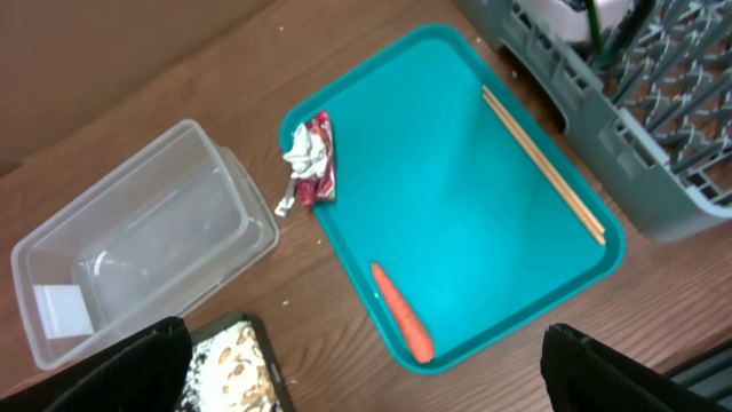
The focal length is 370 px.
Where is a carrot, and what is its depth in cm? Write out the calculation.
Pixel: (418, 338)
Edge pixels: (382, 269), (429, 361)
Size in the image = √((429 - 382)² + (361 - 269)²) = 103 px
Physical size ≈ 11.9 cm
Depth = focal length × physical size / size in the image = 370 × 11.9 / 103 = 42.7 cm
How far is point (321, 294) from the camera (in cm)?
49.1
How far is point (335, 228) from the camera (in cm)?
50.5
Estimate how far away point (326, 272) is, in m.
0.497
